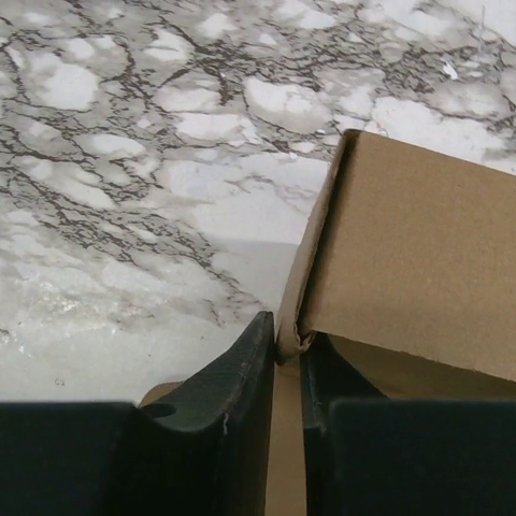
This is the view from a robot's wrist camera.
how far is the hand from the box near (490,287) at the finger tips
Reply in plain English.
Straight-line range from the fingertips to the box near (490,287): 71 mm.

